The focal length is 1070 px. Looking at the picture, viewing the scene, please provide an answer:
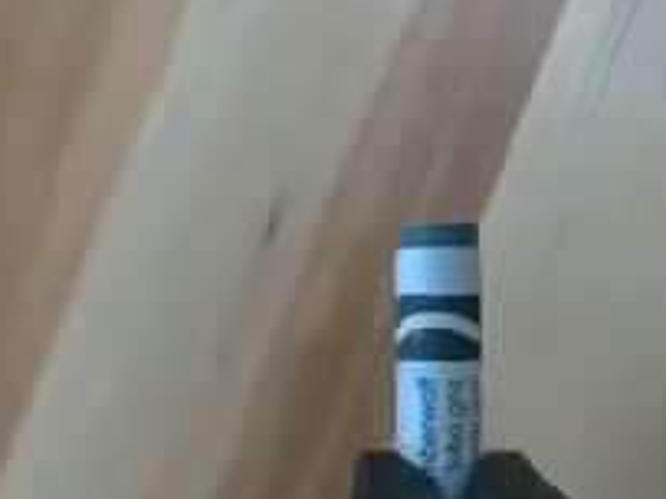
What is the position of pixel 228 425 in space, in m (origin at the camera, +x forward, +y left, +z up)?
(0.132, 0.013, -0.022)

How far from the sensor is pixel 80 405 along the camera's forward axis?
0.433ft

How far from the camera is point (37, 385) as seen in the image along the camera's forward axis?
0.433ft

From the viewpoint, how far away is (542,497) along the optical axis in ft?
0.296

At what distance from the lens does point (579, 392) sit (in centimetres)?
13.3

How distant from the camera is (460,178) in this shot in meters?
0.134

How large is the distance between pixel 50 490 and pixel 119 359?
0.061 ft

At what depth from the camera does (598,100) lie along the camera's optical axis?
0.443ft

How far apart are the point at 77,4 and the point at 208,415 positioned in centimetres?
5.3

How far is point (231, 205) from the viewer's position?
134 mm

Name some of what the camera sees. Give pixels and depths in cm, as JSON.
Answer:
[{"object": "blue-grey crayon", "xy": [441, 349], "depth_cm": 10.1}]

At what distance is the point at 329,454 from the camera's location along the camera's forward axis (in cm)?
13.2

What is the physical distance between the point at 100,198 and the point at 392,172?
0.036 metres

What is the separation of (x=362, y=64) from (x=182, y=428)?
0.166 feet

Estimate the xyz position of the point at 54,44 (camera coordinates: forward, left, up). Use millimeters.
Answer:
(134, 35, 25)
